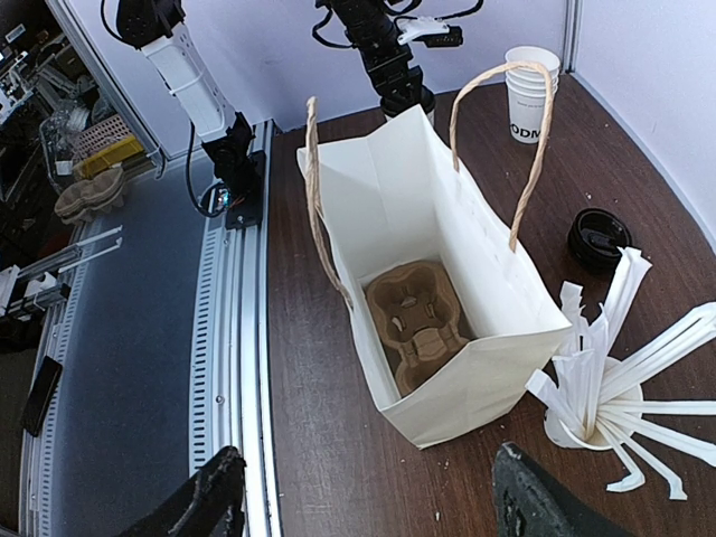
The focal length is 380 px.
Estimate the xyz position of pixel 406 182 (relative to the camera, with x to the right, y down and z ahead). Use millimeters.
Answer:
(38, -74, 333)

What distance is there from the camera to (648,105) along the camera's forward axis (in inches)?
20.67

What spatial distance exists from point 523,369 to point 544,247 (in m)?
0.325

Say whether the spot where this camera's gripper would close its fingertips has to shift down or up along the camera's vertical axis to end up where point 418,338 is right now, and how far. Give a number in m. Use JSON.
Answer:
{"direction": "down", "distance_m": 0.027}

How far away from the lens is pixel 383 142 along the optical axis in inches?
11.40

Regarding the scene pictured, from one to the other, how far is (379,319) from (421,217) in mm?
137

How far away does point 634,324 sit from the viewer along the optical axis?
16.01 inches

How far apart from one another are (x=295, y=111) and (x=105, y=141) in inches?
21.31

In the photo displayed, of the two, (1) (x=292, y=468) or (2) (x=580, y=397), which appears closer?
(2) (x=580, y=397)

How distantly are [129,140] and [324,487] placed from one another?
92.3 centimetres

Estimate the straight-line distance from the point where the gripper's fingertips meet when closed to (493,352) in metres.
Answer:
0.123

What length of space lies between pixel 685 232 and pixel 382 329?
1.662 ft

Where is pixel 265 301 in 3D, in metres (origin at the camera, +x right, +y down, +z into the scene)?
(-0.144, 0.052, 0.544)

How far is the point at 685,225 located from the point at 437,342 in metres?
0.464

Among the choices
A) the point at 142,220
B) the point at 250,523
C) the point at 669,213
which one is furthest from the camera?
the point at 142,220

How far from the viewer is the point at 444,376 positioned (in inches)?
7.47

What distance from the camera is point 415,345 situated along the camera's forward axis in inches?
16.45

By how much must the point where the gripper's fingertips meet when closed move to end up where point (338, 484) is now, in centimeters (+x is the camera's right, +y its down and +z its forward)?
(-3.1, 19.9, 29.7)

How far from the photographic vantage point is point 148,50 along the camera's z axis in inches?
15.88

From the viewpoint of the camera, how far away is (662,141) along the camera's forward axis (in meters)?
0.519

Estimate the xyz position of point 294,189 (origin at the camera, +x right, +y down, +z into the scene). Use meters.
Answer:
(-0.123, -0.136, 0.664)

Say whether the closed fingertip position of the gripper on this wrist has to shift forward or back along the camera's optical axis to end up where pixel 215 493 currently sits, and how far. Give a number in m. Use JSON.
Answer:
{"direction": "back", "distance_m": 0.021}

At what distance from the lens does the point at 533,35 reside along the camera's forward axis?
2.252 ft

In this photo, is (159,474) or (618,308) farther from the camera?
(159,474)

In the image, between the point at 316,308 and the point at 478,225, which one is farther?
the point at 316,308

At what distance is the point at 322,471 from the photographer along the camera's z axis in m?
0.401

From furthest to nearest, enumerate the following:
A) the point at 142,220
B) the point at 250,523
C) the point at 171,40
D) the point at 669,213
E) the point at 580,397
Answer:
the point at 142,220, the point at 669,213, the point at 171,40, the point at 250,523, the point at 580,397
